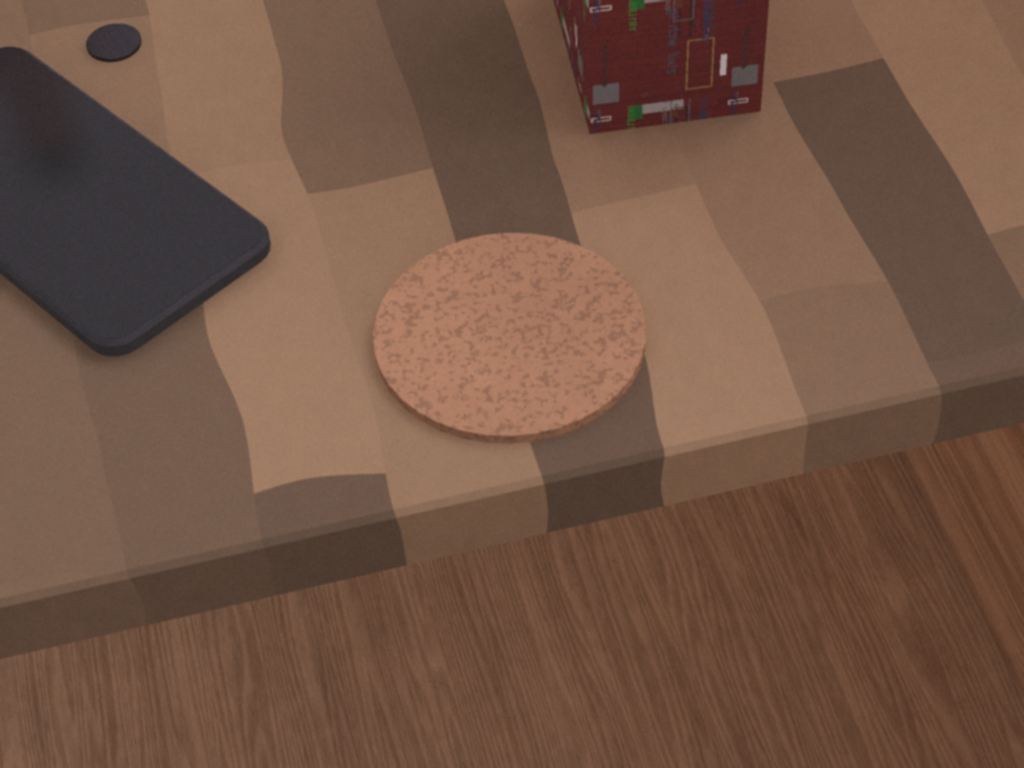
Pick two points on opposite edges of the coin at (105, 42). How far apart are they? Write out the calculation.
Physical size ≈ 2.1 cm
Endpoints: (86, 42), (141, 42)
Apparent size = 141 - 86 = 55 px
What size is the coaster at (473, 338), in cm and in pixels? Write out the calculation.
Physical size ≈ 9.0 cm
Endpoints: (373, 338), (644, 338)
Apparent size = 644 - 373 = 271 px
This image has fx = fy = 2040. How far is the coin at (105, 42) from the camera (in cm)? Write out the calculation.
Depth = focal length × physical size / apparent size = 2040 × 2.1 / 55 = 77.9 cm
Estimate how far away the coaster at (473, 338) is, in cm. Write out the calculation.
Depth = focal length × physical size / apparent size = 2040 × 9.0 / 271 = 67.7 cm
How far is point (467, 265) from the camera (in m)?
0.70
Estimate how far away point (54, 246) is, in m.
0.70
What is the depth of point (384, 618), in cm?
153.5
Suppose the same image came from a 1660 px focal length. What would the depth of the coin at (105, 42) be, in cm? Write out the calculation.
Depth = focal length × physical size / apparent size = 1660 × 2.1 / 55 = 63.4 cm
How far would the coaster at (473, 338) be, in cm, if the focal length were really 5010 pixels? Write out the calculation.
Depth = focal length × physical size / apparent size = 5010 × 9.0 / 271 = 166.4 cm
